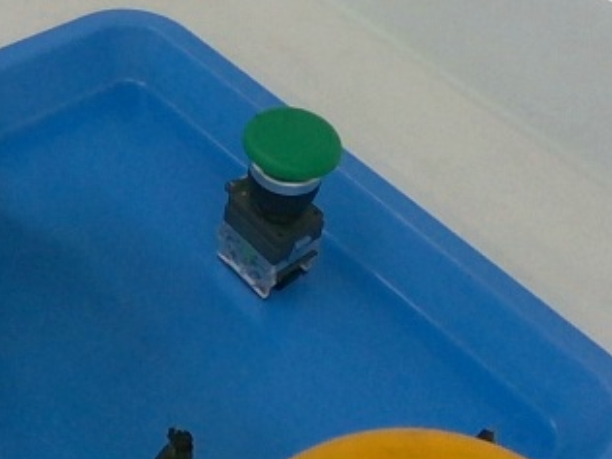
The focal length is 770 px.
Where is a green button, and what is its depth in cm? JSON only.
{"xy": [293, 144], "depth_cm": 29.1}
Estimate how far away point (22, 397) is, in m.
0.29
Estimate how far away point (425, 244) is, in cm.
33.7
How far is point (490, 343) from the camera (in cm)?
33.1
